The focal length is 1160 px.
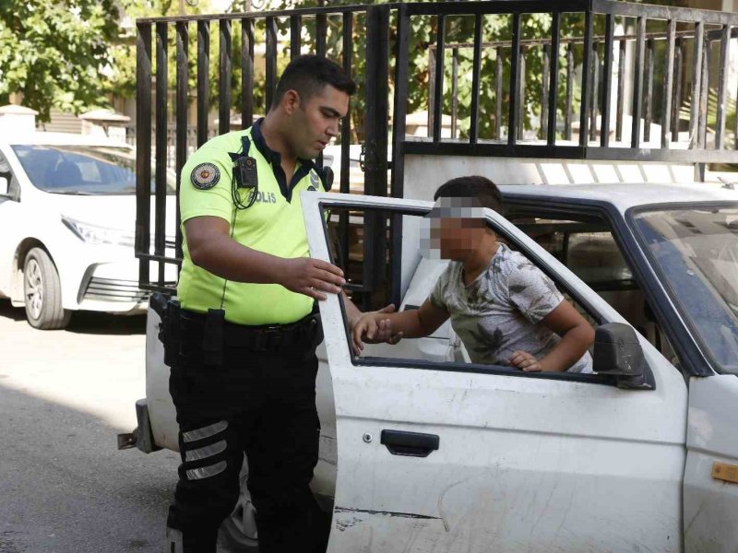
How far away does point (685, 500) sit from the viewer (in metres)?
2.86

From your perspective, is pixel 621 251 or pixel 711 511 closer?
pixel 711 511

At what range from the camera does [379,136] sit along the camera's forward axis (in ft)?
14.9

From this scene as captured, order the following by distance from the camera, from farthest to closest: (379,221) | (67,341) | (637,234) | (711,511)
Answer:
(67,341) → (379,221) → (637,234) → (711,511)

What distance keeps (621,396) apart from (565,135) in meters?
5.71

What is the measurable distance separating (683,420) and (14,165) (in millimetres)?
8386

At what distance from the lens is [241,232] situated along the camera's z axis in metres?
3.31

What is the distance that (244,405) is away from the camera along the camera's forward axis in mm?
3392

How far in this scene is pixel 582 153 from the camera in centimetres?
426

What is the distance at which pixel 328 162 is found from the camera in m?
8.45

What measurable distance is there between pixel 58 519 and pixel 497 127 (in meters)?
3.47

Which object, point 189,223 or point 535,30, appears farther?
point 535,30

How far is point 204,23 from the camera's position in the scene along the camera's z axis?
5.28 meters

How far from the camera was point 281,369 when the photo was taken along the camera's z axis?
3432mm

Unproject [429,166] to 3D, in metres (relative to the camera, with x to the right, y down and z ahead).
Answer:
(0.24, -0.43, 4.54)

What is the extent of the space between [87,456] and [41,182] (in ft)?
15.0

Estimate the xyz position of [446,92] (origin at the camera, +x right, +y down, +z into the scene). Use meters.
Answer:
(0.79, -1.90, 11.92)

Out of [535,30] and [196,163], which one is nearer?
[196,163]

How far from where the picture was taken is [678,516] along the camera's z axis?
2.87 m

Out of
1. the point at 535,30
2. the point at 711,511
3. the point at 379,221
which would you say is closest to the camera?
the point at 711,511

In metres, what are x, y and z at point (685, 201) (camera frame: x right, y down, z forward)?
(0.98, -0.23, 3.57)

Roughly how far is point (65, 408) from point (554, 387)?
470 centimetres

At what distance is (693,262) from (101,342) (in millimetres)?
6794
